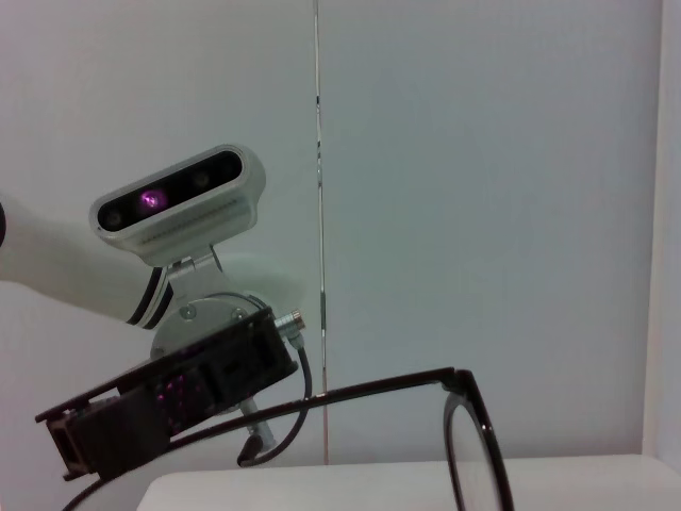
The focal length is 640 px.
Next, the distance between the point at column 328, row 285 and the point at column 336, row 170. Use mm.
136
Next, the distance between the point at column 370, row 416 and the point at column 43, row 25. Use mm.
572
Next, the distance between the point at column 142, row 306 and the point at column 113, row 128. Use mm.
369
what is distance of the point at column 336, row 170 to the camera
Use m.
0.735
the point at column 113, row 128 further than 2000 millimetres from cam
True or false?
false
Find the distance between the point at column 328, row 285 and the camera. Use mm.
761
